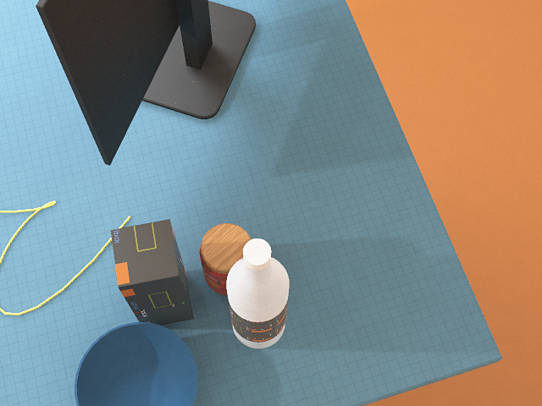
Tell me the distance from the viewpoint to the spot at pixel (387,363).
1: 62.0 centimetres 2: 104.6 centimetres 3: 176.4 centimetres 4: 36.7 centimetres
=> 2
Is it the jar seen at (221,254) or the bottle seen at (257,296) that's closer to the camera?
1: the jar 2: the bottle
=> 2
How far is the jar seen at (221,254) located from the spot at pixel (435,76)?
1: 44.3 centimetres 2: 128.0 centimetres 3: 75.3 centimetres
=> 2
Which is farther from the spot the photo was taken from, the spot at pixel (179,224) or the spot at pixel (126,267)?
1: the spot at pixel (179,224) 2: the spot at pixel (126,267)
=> 1
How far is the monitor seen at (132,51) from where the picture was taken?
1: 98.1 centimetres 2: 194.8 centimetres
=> 1
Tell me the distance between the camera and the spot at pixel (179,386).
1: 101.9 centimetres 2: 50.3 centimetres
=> 1
